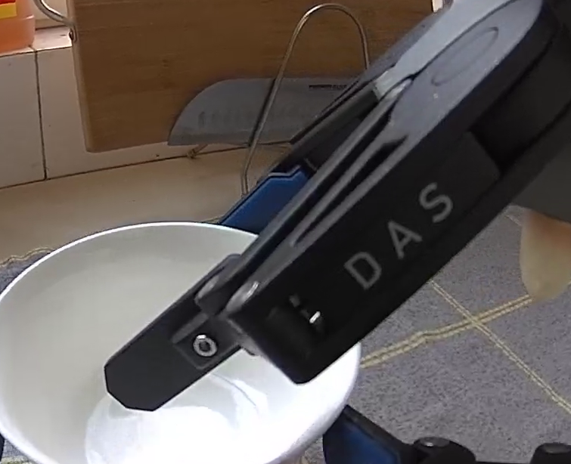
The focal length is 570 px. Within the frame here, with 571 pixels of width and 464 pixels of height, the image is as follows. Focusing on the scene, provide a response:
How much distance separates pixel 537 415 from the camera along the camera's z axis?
0.269 metres

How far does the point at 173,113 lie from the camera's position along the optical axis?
37.2 centimetres

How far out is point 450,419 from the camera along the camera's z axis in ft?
0.853

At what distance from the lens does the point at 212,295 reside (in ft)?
0.356

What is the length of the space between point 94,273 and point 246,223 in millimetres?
57

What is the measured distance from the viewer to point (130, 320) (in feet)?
0.619

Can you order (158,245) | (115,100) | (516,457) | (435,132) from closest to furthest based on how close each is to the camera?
(435,132), (158,245), (516,457), (115,100)

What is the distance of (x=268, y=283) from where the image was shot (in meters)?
0.087

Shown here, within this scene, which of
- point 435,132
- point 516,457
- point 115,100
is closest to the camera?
point 435,132

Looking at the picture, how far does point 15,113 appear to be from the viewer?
38.5 cm

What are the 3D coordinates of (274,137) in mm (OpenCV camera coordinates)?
(-7, -72, 427)

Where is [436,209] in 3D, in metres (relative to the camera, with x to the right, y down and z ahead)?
(0.023, -0.004, 0.084)

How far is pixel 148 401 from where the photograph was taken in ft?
0.423

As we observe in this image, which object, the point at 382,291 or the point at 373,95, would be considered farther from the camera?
the point at 373,95

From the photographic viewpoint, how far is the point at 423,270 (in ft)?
0.285

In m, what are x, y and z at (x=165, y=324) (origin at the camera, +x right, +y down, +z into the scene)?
(-0.026, 0.020, 0.121)

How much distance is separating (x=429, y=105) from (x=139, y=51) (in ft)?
0.984

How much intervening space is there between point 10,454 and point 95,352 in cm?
7.6

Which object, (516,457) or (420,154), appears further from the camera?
(516,457)

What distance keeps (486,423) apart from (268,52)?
0.293m

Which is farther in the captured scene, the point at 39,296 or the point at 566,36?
the point at 39,296

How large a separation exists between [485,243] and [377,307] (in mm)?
363
